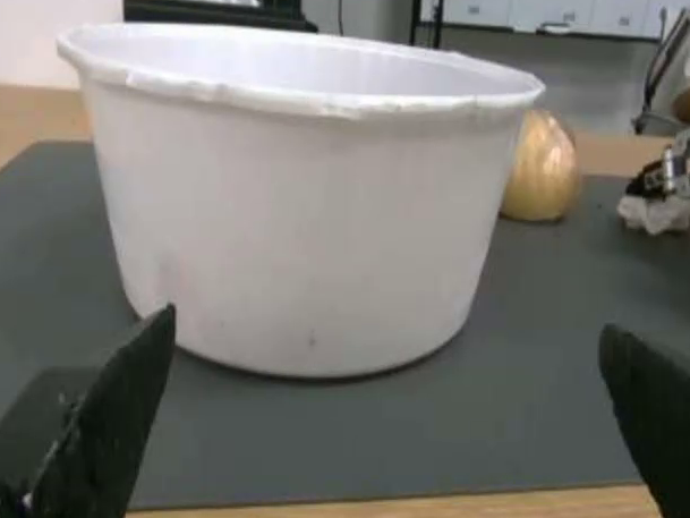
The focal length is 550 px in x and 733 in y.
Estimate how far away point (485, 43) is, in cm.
288.7
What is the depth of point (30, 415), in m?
0.089
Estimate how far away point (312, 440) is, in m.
0.220
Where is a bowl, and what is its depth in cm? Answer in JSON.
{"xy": [298, 193], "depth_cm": 20.3}
